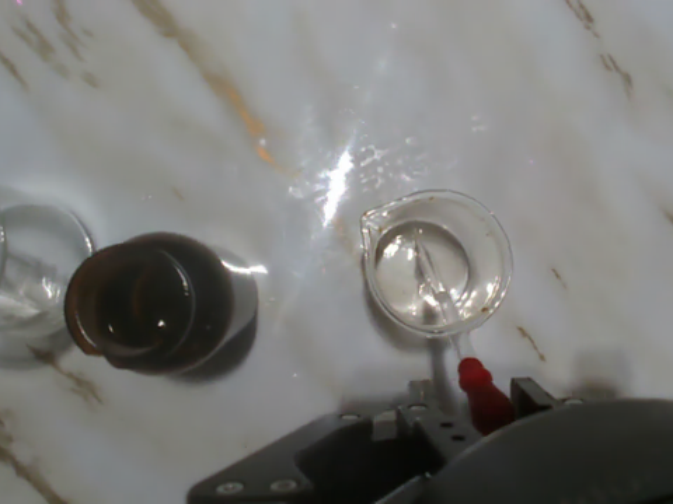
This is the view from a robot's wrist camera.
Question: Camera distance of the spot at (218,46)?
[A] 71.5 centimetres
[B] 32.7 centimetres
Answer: [B]

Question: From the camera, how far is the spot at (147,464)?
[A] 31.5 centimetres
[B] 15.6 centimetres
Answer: [A]

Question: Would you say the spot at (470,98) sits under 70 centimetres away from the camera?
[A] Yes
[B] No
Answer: [A]

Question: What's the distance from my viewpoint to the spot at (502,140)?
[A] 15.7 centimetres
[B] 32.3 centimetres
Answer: [B]

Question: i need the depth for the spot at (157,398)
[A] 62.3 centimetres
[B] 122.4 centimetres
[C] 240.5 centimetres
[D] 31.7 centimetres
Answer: [D]

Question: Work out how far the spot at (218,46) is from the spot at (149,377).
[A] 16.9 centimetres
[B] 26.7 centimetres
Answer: [A]

